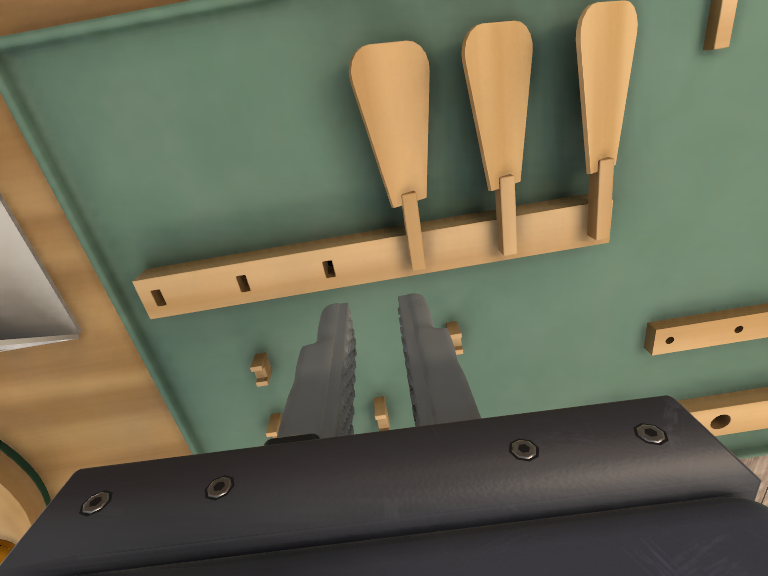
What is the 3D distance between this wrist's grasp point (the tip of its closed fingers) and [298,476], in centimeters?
9.8

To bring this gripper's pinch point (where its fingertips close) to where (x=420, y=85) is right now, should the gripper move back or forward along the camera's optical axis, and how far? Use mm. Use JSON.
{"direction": "forward", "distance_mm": 43}

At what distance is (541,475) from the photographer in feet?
0.204

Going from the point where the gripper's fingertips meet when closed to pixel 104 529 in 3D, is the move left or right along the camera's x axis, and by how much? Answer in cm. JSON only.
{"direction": "left", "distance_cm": 4.0}

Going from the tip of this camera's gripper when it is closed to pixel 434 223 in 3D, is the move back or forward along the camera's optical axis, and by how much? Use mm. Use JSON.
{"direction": "forward", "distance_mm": 81}

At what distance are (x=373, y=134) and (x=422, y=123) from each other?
30 millimetres

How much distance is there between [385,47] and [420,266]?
0.360 ft

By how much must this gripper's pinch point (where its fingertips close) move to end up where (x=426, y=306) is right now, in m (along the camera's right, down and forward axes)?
(0.018, -0.006, -0.015)

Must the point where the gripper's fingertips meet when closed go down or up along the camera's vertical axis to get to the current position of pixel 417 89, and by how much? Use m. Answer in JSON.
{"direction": "up", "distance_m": 0.113}

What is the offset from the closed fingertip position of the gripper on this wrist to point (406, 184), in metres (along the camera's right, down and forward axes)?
(0.015, -0.068, 0.054)

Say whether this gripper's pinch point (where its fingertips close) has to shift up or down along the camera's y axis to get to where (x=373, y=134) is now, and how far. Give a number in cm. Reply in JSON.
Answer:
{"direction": "up", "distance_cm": 8.8}

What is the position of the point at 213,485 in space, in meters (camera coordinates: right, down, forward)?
(-0.028, 0.033, 0.068)

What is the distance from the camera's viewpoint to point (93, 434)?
323 millimetres

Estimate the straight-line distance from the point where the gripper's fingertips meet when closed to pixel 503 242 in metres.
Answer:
0.103

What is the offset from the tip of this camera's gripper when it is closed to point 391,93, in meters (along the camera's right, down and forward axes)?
(0.007, -0.107, 0.036)

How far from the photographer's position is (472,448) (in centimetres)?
6.9

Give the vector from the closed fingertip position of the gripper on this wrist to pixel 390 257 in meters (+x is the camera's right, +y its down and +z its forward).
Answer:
(0.007, -0.031, 0.078)

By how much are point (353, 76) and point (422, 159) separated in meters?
0.054

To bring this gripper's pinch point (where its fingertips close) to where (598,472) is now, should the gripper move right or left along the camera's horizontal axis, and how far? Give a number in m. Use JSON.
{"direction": "right", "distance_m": 0.035}

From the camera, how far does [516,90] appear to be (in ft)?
0.676
